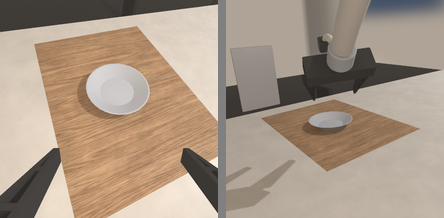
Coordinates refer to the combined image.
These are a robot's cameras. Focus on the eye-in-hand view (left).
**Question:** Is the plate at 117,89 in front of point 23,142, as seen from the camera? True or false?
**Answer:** false

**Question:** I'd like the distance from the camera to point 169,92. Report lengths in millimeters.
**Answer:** Somewhere near 327 millimeters.

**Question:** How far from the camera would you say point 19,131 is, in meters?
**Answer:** 0.256 meters.

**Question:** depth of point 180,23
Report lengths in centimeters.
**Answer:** Approximately 48.7 centimeters.

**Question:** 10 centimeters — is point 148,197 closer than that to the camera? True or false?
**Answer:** false

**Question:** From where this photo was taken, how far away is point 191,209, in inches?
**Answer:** I'd say 8.4 inches.

